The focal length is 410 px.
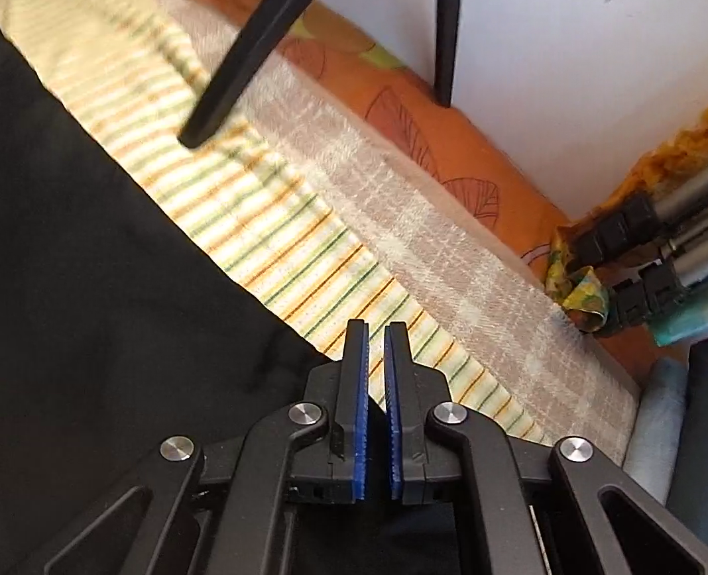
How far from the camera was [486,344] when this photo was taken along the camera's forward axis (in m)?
0.160

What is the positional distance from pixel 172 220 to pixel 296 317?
52 mm

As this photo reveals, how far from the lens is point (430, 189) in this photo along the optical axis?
183mm

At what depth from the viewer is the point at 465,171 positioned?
198 mm

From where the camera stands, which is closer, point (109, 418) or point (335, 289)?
point (109, 418)

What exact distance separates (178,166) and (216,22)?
0.093 metres

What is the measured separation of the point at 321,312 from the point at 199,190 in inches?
2.32

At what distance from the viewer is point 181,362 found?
0.359 feet

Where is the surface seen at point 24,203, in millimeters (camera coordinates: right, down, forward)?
(-107, -22, 98)

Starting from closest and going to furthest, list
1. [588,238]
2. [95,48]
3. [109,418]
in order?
1. [109,418]
2. [95,48]
3. [588,238]

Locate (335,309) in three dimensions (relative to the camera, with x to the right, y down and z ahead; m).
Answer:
(-0.006, 0.008, 0.139)

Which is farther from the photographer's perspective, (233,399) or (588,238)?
(588,238)

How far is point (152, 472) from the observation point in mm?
62

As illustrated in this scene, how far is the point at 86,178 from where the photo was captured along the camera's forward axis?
113 millimetres

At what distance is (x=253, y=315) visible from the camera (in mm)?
126

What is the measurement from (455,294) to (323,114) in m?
0.096

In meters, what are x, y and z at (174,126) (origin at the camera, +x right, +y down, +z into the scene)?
(-0.069, -0.059, 0.136)

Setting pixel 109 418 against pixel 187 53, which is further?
pixel 187 53

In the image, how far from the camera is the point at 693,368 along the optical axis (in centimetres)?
19.6

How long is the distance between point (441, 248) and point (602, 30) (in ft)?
0.436

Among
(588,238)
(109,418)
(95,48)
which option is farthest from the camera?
(588,238)

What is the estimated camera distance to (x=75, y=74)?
121 mm
